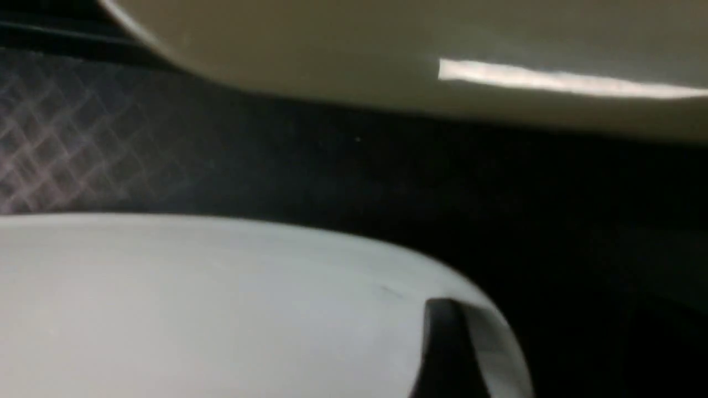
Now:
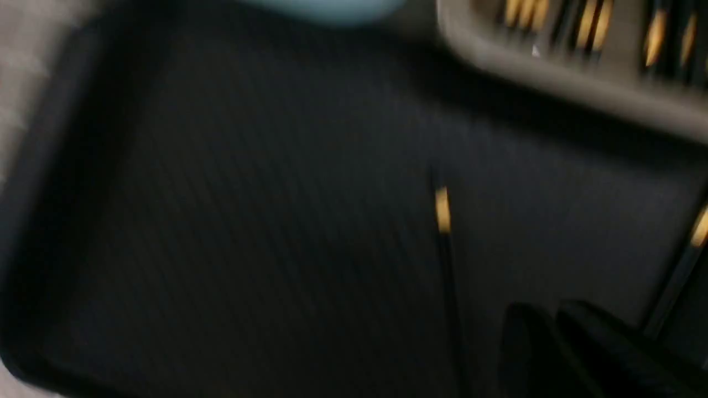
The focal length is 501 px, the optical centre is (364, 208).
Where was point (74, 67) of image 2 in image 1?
out of view
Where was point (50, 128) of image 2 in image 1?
out of view
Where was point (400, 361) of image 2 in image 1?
out of view
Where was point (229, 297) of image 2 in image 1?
out of view
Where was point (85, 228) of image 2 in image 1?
out of view
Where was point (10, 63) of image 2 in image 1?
out of view
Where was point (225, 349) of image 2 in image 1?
out of view
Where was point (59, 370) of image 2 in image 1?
out of view
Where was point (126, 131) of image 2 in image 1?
out of view
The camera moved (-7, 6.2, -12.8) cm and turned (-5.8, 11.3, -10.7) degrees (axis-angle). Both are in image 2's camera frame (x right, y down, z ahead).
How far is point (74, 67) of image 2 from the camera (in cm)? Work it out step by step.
Match in image 1: out of view, so can't triangulate
Estimated depth ≈ 28.3 cm
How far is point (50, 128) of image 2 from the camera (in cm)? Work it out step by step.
Match in image 1: out of view, so can't triangulate
Estimated depth ≈ 28.8 cm
